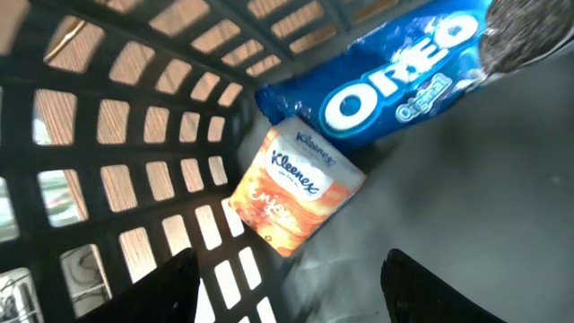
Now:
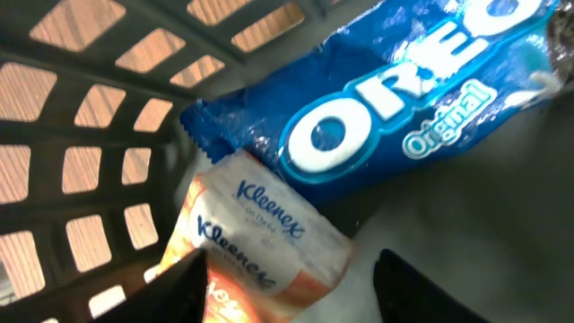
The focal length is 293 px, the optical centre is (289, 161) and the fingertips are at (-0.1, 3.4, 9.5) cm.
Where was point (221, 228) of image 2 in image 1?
[288, 157]
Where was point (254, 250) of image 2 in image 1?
[307, 170]
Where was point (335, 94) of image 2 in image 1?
[355, 81]
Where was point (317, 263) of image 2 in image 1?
[343, 179]
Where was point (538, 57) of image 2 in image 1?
[474, 60]
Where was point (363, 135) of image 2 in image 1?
[372, 107]
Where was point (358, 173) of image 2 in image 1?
[368, 130]
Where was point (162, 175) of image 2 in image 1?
[229, 137]
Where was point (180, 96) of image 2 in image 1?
[249, 82]
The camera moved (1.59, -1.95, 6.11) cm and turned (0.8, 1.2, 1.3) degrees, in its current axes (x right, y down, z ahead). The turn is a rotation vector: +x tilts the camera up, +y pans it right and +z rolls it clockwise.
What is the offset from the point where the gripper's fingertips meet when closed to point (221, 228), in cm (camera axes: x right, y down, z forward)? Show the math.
Match in image 1: (288, 157)
Lens distortion: small
With the camera's turn undone = (288, 157) rotated by (-0.8, -1.2, -1.3) degrees = (282, 161)
Shift in y = 161 - 228 = -67 px
Pixels from centre = 161 - 161 = 0 px
Depth = (focal length * move down - pixels from centre * move ahead) / shift = (293 * (-1.95) - 0 * 6.11) / (-67) = (-571.35 - 0) / (-67) = -571.35 / (-67) = 8.5 cm
Right of the camera = (x - centre x) * depth / focal length = (221 - 289) * 8.5 / 293 = -2.0 cm
Down from the camera = (y - centre y) * depth / focal length = (228 - 161) * 8.5 / 293 = 1.9 cm
Offset = (right, down, depth) - fingertips = (-2.0, 1.9, 8.5) - (-0.1, 3.4, 9.5) = (-1.9, -1.5, -1.0) cm
Is that point where the fingertips would close? maybe
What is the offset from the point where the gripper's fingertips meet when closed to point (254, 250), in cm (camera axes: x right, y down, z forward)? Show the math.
Match in image 1: (307, 170)
Lens distortion: small
With the camera's turn undone = (307, 170) rotated by (-0.8, -1.2, -1.3) degrees = (301, 174)
Shift in y = 174 - 250 = -76 px
Pixels from centre = 174 - 161 = 13 px
Depth = (focal length * move down - pixels from centre * move ahead) / shift = (293 * (-1.95) - 13 * 6.11) / (-76) = (-571.35 - 79.43) / (-76) = -650.78 / (-76) = 8.6 cm
Right of the camera = (x - centre x) * depth / focal length = (254 - 289) * 8.6 / 293 = -1.0 cm
Down from the camera = (y - centre y) * depth / focal length = (250 - 161) * 8.6 / 293 = 2.6 cm
Offset = (right, down, depth) - fingertips = (-1.0, 2.6, 8.6) - (-0.1, 3.4, 9.5) = (-0.9, -0.8, -0.9) cm
Is that point where the fingertips would close? maybe
